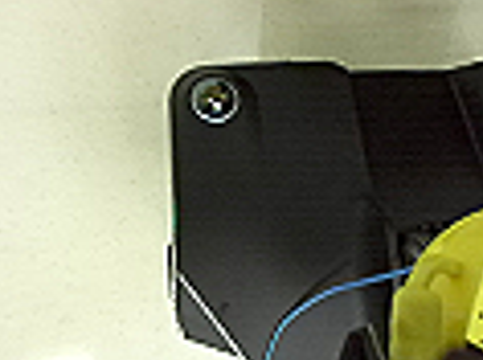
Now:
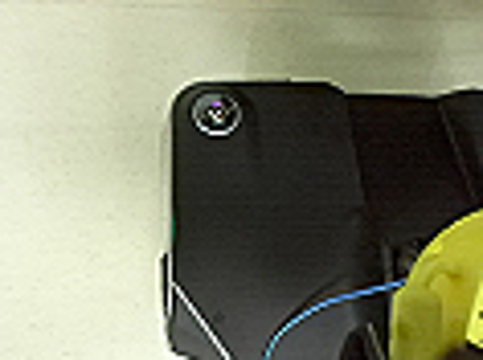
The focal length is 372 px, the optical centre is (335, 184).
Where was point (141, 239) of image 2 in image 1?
[156, 223]
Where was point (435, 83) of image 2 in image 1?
[452, 52]
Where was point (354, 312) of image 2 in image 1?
[361, 300]
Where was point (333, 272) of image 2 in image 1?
[338, 259]
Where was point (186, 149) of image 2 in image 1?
[186, 137]
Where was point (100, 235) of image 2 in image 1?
[116, 220]
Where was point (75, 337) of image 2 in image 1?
[100, 317]
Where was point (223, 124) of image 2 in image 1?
[221, 112]
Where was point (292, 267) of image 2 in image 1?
[296, 255]
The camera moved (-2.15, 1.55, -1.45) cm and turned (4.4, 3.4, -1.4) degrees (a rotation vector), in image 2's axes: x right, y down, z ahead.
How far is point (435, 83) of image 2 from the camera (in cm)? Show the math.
Match in image 1: (452, 52)
Lens distortion: small
Corrected for the turn = (452, 52) rotated by (-4.4, -3.4, 1.4) degrees = (428, 88)
Shift in x = 428 − 435 = -7 px, too small to triangulate
Depth by eye ≈ 93.9 cm
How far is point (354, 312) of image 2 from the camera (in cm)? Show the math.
Match in image 1: (361, 300)
Lens distortion: small
Corrected for the turn = (361, 300) rotated by (-4.4, -3.4, 1.4) degrees = (336, 332)
Shift in y = 332 − 312 = 20 px
Pixels from centre = 332 − 184 = 148 px
Depth = (focal length × move down − pixels from centre × move ahead) / shift = (372 × 1.55 − 148 × (-1.45)) / 20 = (576.6 − (-214.6)) / 20 = 791.2 / 20 = 39.6 cm
